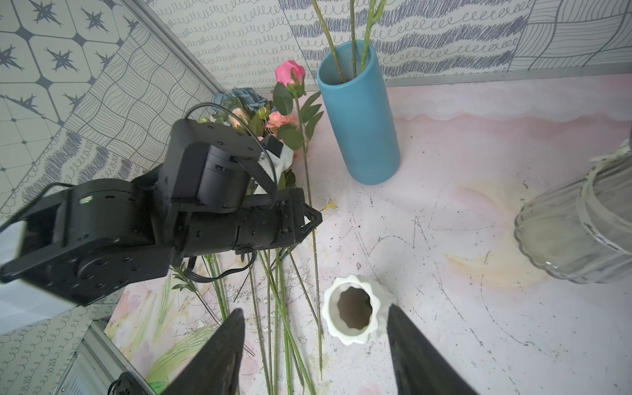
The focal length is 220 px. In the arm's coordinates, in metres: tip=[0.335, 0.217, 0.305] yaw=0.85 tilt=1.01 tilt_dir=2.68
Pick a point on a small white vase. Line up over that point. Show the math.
Small white vase: at (356, 321)
Going straight down, the gripper lands at: (366, 320)
Offset right in the image ≈ -0.009 m
Offset up in the image ≈ -0.001 m
Image right, in the arm's axes = (cos(yaw), sin(yaw)) = (cos(0.85), sin(0.85)) = (0.660, 0.751)
Image up, in the arm's axes = (-sin(yaw), cos(yaw)) = (-0.751, 0.660)
Move = offset right · image right + offset up · image up = -0.009 · (0.660, 0.751) + (-0.001) · (-0.751, 0.660) = (-0.005, -0.007) m
Target = tip + move = (0.335, 0.217) + (-0.005, -0.007) = (0.330, 0.210) m
Length of the move = √((-0.005)² + (-0.007)²) = 0.009 m
Lined up to begin with (within 0.02 m)? 0.009 < 0.02, so yes
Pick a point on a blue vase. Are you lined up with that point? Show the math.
Blue vase: at (356, 100)
Going straight down, the gripper lands at: (366, 320)
Offset right in the image ≈ 0.018 m (measured in the arm's xy plane; from this camera angle, the point appears left of the landing spot)
Offset up in the image ≈ 0.209 m
Image right, in the arm's axes = (cos(yaw), sin(yaw)) = (cos(0.85), sin(0.85)) = (0.660, 0.751)
Image up, in the arm's axes = (-sin(yaw), cos(yaw)) = (-0.751, 0.660)
Move = offset right · image right + offset up · image up = 0.018 · (0.660, 0.751) + 0.209 · (-0.751, 0.660) = (-0.145, 0.151) m
Target = tip + move = (0.335, 0.217) + (-0.145, 0.151) = (0.190, 0.368) m
Length of the move = √((-0.145)² + 0.151²) = 0.209 m
Lined up (within 0.02 m)? 0.209 ≥ 0.02, so no
